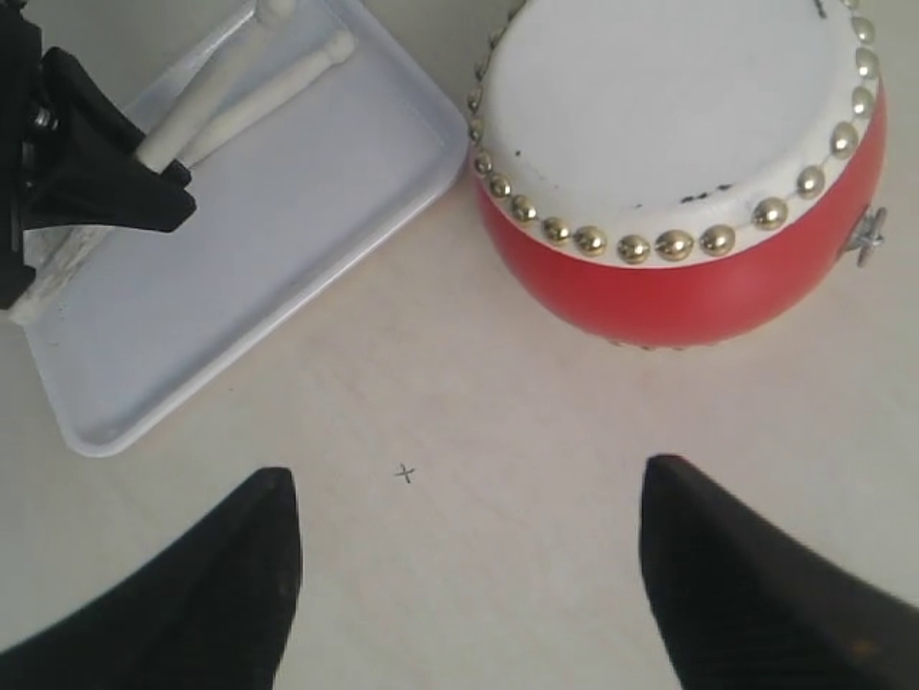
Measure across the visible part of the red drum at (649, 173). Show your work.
Physical span ~ 12.4 cm
Edge pixels: (476, 173), (880, 173)
Span in pixels = 880 - 476 = 404 px
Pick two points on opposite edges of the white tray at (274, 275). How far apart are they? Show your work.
Physical span ~ 26.3 cm
Edge pixels: (47, 393), (413, 59)
Span in pixels = sqrt((413 - 47)**2 + (393 - 59)**2) = 495 px
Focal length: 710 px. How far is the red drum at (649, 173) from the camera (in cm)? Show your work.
Distance from the camera = focal length * physical span / span in pixels = 710 * 12.4 / 404 = 21.8 cm
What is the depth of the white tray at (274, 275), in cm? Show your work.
Distance from the camera = focal length * physical span / span in pixels = 710 * 26.3 / 495 = 37.7 cm
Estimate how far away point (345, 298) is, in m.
0.35
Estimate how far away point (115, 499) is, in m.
0.35
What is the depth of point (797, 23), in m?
0.20
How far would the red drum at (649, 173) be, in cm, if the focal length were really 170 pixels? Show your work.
Distance from the camera = focal length * physical span / span in pixels = 170 * 12.4 / 404 = 5.2 cm
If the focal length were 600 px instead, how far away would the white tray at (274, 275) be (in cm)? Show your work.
Distance from the camera = focal length * physical span / span in pixels = 600 * 26.3 / 495 = 31.9 cm
